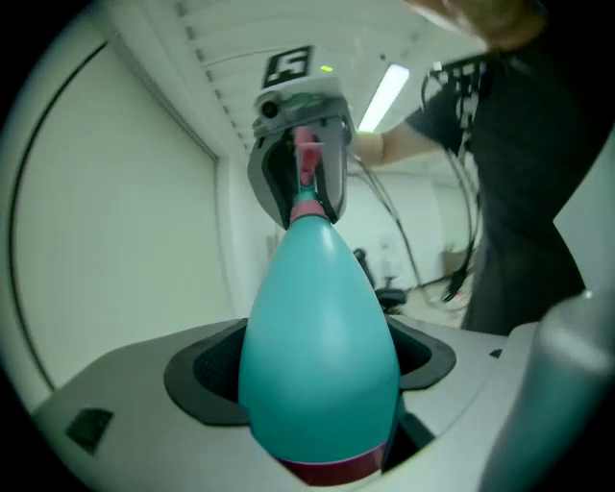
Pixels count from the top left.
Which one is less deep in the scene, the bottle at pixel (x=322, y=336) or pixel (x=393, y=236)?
the bottle at pixel (x=322, y=336)
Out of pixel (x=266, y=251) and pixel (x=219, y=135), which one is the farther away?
pixel (x=266, y=251)
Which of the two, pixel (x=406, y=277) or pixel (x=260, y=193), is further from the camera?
pixel (x=406, y=277)
